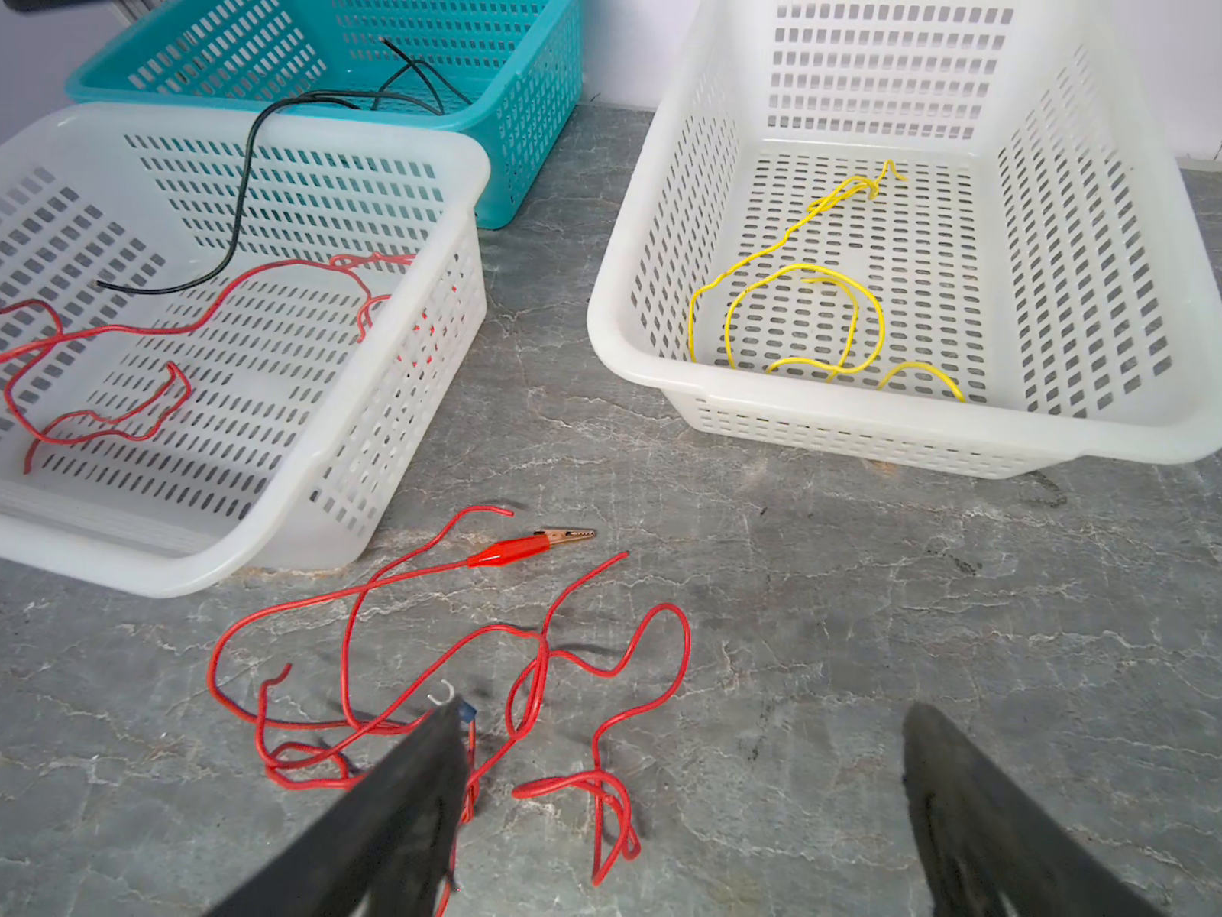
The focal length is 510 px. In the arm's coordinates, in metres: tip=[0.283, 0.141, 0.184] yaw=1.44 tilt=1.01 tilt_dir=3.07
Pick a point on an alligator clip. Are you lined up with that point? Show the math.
Alligator clip: pixel (518, 549)
Where the gripper would land, going straight down: (708, 755)
Gap right in the picture ≈ -0.100 m
Gap up in the picture ≈ 0.093 m
Picture right, in the arm's axes = (cos(yaw), sin(yaw)) = (cos(1.44), sin(1.44)) = (0.130, 0.991)
Picture up, in the arm's axes = (-sin(yaw), cos(yaw)) = (-0.991, 0.130)
Move = gap right × picture right + gap up × picture up = -0.100 × (0.130, 0.991) + 0.093 × (-0.991, 0.130) = (-0.105, -0.087) m
New position = tip + move = (0.283, 0.141) + (-0.105, -0.087) = (0.178, 0.054) m
Distance to move = √((-0.105)² + (-0.087)²) = 0.136 m
Lined up (within 0.02 m)? 0.136 ≥ 0.02, so no
